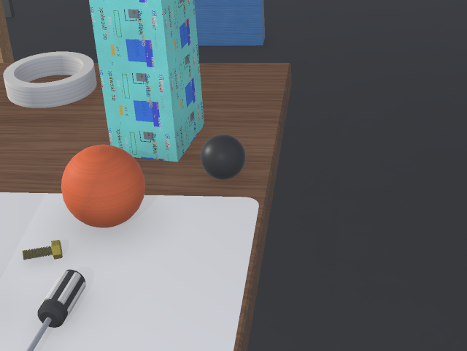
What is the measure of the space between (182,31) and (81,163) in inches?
6.67

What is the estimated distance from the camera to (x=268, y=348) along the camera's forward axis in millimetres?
1457

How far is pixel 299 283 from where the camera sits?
1611mm

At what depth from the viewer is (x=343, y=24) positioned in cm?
282.1

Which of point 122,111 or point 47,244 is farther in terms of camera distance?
point 122,111

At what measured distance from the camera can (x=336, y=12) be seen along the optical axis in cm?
292.6

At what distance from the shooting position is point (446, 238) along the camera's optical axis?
67.39 inches

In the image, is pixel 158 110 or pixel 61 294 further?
pixel 158 110

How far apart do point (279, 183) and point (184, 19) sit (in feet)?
4.008

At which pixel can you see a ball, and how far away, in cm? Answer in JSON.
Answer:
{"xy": [222, 156], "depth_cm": 70.1}

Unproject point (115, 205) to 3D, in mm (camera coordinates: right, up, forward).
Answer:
(-91, -23, 634)

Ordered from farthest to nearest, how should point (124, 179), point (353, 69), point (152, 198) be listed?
point (353, 69), point (152, 198), point (124, 179)

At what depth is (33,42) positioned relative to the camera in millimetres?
2834

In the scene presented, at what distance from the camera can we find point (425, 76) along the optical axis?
7.927ft

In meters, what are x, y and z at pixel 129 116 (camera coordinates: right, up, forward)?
(-0.095, 0.053, 0.747)

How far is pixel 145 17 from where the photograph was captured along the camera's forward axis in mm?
692

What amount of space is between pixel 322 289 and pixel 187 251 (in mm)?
990

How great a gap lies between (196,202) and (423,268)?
103.5cm
